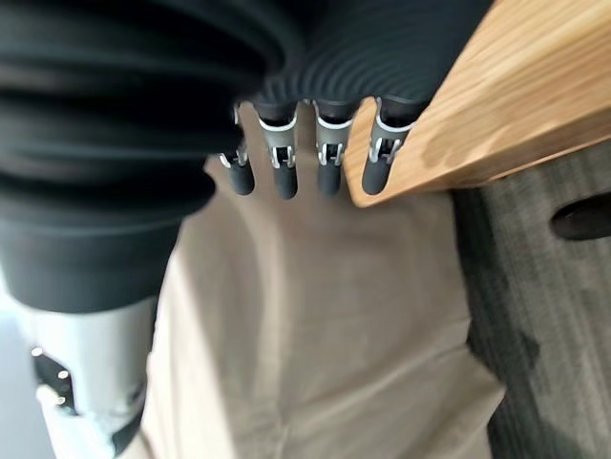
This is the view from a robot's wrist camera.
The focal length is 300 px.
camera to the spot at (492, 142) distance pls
Estimated at 27.8 cm.
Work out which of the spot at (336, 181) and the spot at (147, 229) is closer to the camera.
Looks like the spot at (147, 229).
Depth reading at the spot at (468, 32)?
The camera is 6.4 cm from the spot at (468, 32).
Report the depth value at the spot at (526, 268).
About 57.0 cm from the camera.
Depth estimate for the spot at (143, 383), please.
I'd say 11.9 cm.
